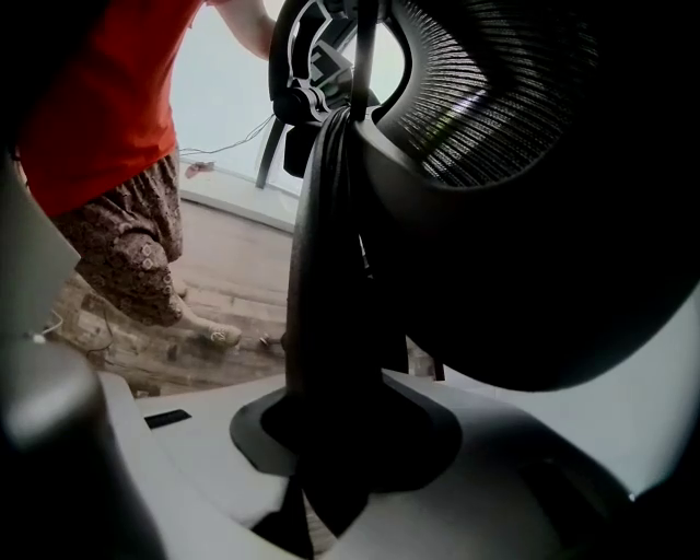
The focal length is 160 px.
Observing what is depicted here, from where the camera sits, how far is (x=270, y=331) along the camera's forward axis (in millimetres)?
875

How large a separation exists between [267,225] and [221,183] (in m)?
0.516

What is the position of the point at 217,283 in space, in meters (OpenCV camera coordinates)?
(-0.761, 0.022, 0.791)

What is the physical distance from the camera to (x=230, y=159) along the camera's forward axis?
939mm

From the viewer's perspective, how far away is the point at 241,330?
776mm

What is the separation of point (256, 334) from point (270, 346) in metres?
0.104

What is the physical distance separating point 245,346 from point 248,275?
0.425 m

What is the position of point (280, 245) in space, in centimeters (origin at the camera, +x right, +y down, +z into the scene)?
(-51.9, -25.4, 115.3)

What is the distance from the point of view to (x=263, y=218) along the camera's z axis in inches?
43.42

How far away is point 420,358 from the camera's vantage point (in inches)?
57.76

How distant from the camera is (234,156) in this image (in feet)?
3.056

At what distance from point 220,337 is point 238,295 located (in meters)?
0.254

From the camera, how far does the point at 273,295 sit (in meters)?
0.975

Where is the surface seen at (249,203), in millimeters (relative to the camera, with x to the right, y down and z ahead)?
(-743, -560, 1044)

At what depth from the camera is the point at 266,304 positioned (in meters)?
0.923

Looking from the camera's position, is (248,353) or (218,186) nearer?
(248,353)

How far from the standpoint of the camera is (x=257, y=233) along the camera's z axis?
107.8cm

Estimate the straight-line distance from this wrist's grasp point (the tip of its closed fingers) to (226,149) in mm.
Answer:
1601

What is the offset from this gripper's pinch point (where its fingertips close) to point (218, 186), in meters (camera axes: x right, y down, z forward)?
(-0.987, -0.754, 0.836)

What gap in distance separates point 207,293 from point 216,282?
0.267 feet

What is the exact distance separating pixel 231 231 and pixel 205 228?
18.1cm

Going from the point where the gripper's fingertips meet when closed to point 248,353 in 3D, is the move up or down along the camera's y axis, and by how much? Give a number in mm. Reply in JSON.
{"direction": "down", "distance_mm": 340}

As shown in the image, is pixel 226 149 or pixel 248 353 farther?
pixel 226 149
